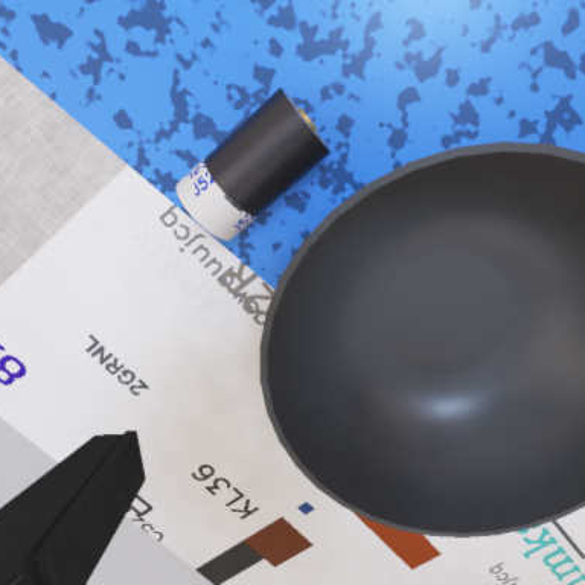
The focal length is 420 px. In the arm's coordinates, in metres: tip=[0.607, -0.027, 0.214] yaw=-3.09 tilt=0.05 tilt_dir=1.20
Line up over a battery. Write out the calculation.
Battery: at (252, 166)
Going straight down, the gripper lands at: (359, 258)
Error right in the picture ≈ -0.045 m
Error up in the picture ≈ 0.043 m
Picture right, in the arm's axes = (cos(yaw), sin(yaw)) = (cos(-3.09), sin(-3.09)) = (-0.999, -0.052)
Picture up, in the arm's axes = (-sin(yaw), cos(yaw)) = (0.052, -0.999)
Move = error right × picture right + error up × picture up = -0.045 × (-0.999, -0.052) + 0.043 × (0.052, -0.999) = (0.047, -0.041) m
New position = tip + move = (0.607, -0.027) + (0.047, -0.041) = (0.654, -0.068) m
Distance to move = √(0.047² + (-0.041)²) = 0.062 m
Lined up before the move (within 0.02 m)? 0.062 ≥ 0.02, so no
